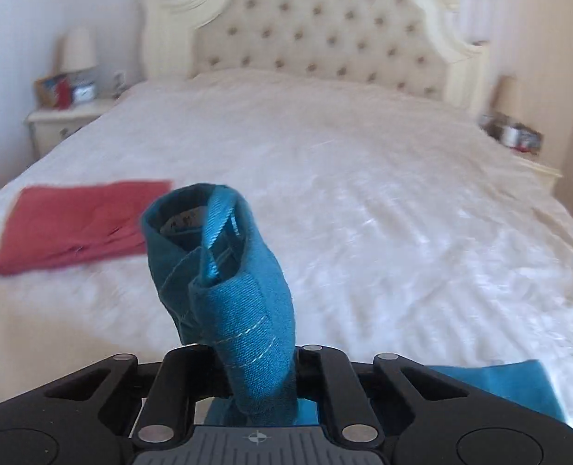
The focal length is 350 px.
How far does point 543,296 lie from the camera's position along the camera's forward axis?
529 millimetres

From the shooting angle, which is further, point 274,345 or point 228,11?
point 228,11

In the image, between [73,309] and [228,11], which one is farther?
[228,11]

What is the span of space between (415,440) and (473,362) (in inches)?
17.07

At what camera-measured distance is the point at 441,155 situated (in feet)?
3.610

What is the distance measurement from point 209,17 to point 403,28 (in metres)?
0.970

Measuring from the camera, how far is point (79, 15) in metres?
1.380

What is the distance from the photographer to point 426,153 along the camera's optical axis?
1.101 m

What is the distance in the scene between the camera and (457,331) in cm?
44.4

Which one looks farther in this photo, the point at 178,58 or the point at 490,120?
the point at 490,120

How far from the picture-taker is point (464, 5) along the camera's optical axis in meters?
1.376

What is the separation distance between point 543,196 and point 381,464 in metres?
1.290

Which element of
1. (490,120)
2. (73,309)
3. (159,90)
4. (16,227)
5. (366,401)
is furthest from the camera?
(490,120)

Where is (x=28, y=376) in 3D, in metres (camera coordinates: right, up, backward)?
(-0.282, -0.155, -0.276)

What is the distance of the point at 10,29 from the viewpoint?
0.984 m

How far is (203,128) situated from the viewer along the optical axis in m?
0.968

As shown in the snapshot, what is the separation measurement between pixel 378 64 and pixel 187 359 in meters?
1.813

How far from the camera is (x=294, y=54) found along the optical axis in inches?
61.26

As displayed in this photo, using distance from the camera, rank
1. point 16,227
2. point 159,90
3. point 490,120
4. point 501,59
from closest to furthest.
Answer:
point 16,227 < point 159,90 < point 501,59 < point 490,120

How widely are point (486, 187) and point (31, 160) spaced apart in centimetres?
196.9

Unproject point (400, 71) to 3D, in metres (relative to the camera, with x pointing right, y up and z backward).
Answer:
(0.604, 0.842, -1.595)

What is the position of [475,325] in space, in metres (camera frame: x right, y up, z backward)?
(0.291, -0.136, -0.455)

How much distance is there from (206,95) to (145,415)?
4.472 feet
